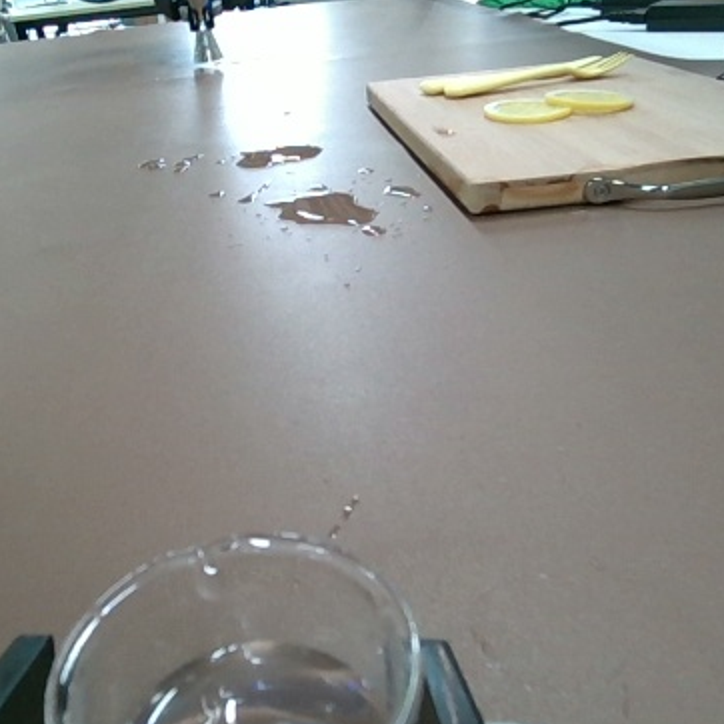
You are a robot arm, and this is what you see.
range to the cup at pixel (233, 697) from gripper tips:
0.3 inches.
